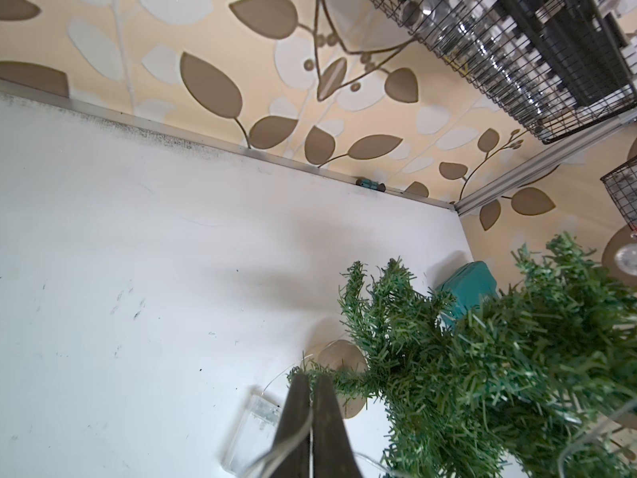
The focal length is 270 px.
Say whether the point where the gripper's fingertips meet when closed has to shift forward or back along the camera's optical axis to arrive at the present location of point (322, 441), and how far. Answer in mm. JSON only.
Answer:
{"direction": "back", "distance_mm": 30}

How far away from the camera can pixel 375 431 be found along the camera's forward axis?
1.383ft

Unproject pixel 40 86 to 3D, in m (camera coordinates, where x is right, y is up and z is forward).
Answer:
(-0.399, 0.205, 0.370)

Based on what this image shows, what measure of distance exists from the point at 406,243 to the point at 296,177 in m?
0.30

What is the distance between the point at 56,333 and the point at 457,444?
41.2 centimetres

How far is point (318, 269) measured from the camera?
0.48 m

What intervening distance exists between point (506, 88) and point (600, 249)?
1.795 ft

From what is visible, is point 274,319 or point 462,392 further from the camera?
point 274,319

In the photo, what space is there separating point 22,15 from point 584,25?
58.9 cm

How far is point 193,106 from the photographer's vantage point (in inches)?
17.34

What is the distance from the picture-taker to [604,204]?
598mm

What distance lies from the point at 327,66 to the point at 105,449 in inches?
20.84

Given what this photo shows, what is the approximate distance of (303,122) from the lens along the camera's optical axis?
49.9 cm

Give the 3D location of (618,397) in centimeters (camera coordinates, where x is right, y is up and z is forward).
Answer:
(15.0, -7.4, 13.7)

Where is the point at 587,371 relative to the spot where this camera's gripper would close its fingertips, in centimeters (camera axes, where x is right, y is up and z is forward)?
(14.1, -1.4, 4.6)

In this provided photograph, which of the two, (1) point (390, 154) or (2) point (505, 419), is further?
(1) point (390, 154)

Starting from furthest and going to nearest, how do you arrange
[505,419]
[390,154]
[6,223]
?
[390,154], [6,223], [505,419]

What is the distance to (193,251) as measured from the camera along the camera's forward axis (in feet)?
1.27

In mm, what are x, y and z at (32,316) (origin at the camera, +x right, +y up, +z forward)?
(-306, -78, 277)

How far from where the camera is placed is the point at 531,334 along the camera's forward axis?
172 millimetres

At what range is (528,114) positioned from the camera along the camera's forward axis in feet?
1.04

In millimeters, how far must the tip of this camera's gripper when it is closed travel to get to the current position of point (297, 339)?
334

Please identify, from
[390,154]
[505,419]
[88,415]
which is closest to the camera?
[505,419]

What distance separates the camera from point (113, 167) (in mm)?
375

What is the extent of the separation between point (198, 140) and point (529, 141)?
0.73m

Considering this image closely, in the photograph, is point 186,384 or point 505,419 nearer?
point 505,419

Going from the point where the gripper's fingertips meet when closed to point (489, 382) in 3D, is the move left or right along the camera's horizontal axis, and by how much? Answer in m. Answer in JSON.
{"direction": "right", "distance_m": 0.119}
